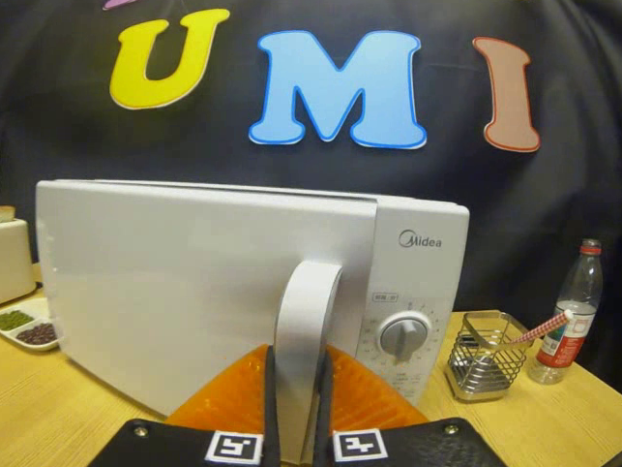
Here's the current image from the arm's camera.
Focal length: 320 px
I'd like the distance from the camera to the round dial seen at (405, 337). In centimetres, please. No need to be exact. 22 centimetres.
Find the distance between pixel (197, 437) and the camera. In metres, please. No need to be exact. 0.06 metres.
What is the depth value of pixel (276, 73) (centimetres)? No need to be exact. 53 centimetres.
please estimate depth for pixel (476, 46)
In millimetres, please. 480 millimetres.
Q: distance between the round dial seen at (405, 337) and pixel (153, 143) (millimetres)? 606 millimetres.
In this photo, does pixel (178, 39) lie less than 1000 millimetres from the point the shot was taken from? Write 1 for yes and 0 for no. 1
